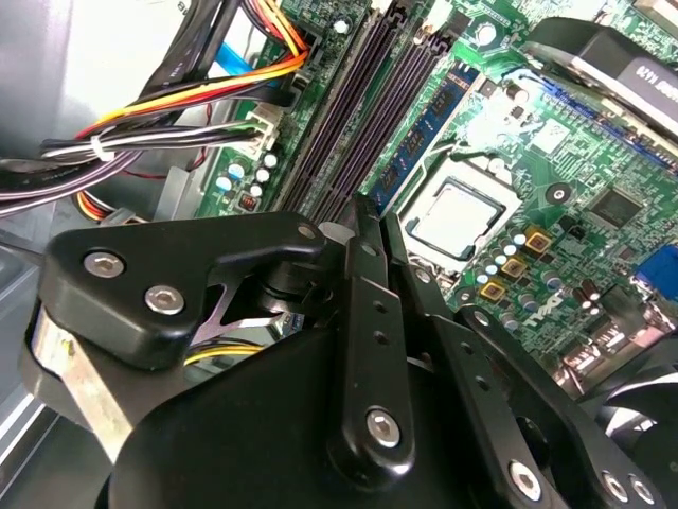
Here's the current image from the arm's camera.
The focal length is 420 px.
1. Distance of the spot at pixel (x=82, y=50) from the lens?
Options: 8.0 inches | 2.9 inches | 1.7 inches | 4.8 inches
8.0 inches
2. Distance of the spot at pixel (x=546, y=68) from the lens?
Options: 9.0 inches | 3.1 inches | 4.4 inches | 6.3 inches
6.3 inches
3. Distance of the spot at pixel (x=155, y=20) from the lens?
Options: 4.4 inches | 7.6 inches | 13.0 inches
7.6 inches
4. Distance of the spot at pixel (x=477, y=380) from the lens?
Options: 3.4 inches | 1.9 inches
3.4 inches
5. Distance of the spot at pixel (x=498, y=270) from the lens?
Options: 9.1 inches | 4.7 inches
9.1 inches
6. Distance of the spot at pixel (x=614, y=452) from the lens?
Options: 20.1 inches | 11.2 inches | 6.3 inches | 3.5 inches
3.5 inches
